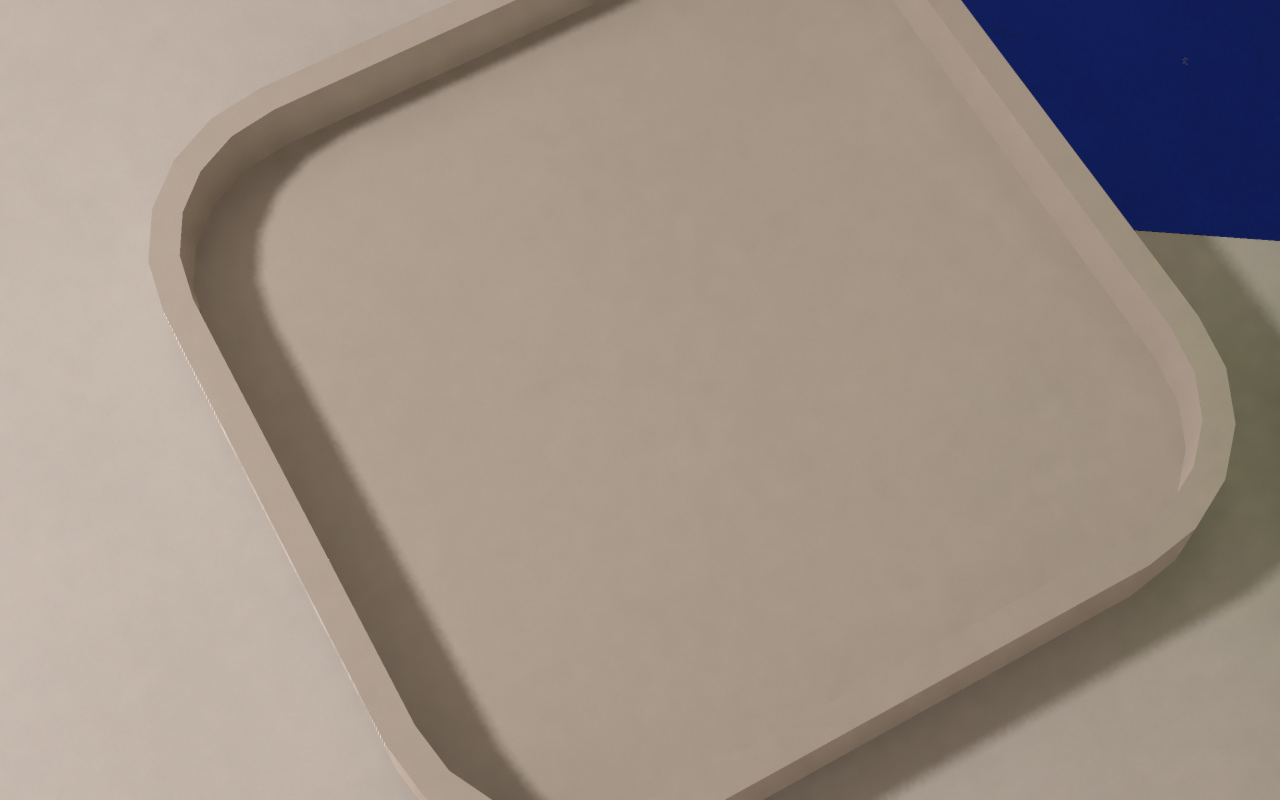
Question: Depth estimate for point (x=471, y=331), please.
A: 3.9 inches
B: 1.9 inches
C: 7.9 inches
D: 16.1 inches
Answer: D

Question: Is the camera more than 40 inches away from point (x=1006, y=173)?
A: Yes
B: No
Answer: B

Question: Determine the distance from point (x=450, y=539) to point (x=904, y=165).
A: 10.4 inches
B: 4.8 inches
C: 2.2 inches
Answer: B

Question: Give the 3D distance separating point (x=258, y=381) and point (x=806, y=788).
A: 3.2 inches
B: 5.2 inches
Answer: B

